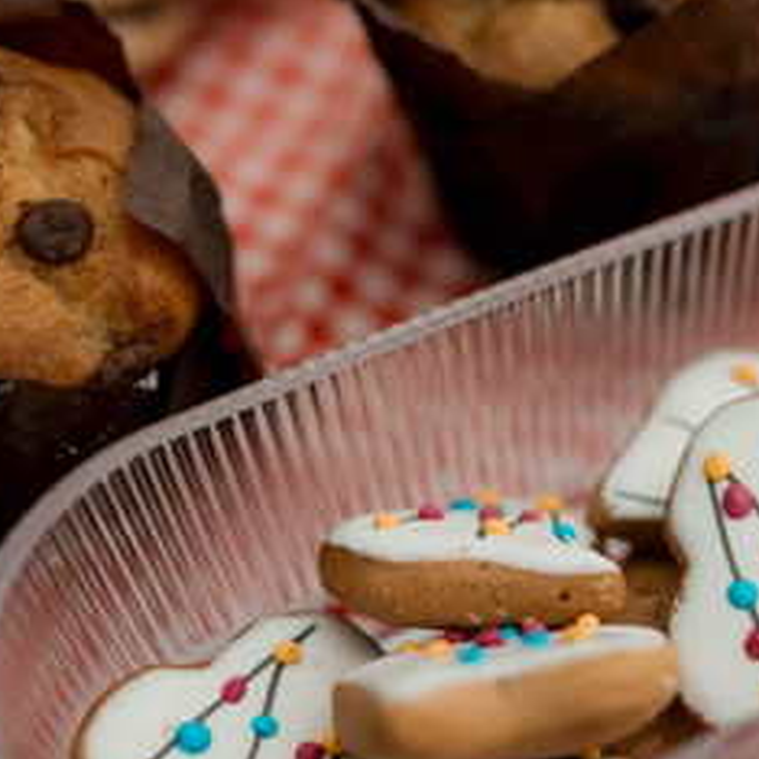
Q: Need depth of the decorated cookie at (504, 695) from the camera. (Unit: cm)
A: Roughly 33.2 centimetres.
